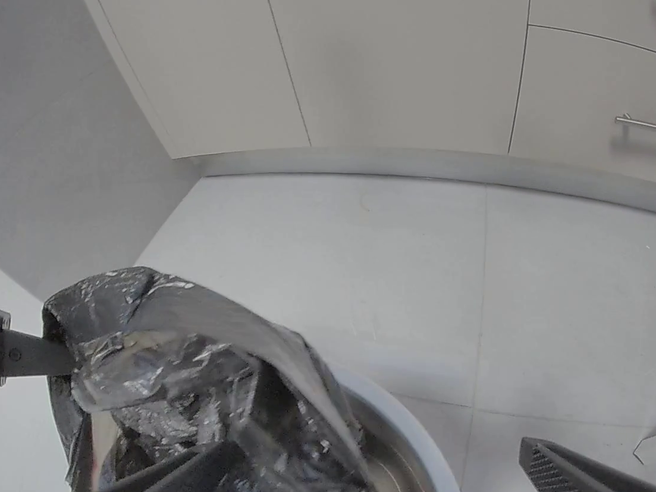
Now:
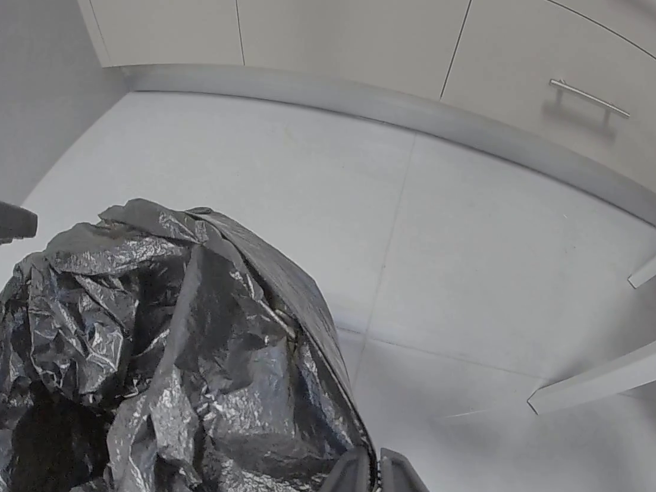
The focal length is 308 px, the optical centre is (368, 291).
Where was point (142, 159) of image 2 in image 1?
[227, 246]
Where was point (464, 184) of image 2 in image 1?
[544, 233]
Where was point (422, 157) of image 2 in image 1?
[498, 211]
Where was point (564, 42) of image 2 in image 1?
[621, 76]
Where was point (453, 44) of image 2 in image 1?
[514, 98]
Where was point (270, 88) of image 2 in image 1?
[337, 162]
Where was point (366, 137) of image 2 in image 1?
[439, 199]
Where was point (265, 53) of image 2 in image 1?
[330, 133]
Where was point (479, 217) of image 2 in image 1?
[564, 266]
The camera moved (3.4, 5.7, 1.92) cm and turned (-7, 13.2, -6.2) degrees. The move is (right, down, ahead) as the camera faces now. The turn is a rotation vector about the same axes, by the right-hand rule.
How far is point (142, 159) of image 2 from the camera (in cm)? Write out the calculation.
In image 1: (227, 246)
Lens distortion: too large to triangulate
Depth ~ 49.9 cm
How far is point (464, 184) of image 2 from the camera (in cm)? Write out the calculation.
In image 1: (544, 233)
Lens distortion: too large to triangulate
Depth ~ 55.6 cm
